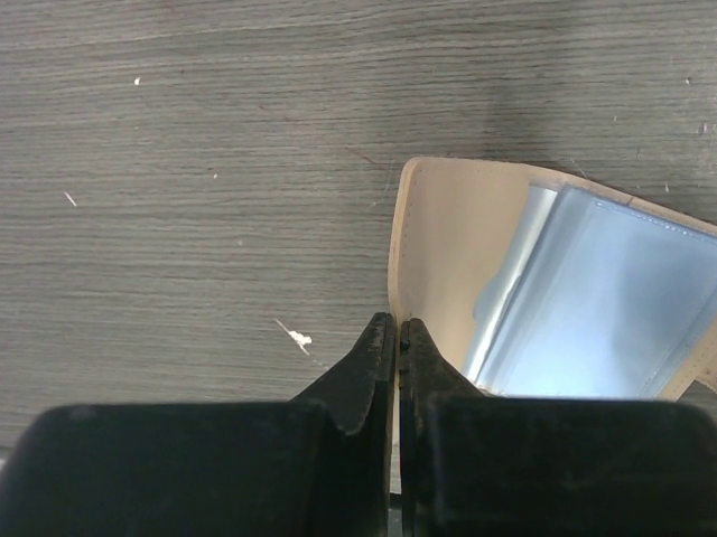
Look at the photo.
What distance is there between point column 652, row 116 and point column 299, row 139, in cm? 12.7 centimetres
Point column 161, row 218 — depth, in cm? 22.3 centimetres
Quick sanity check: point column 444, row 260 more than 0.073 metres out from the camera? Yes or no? Yes
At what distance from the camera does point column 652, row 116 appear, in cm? 15.4 centimetres
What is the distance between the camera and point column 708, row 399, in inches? 7.6 inches
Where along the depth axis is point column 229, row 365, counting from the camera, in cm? 25.3 centimetres
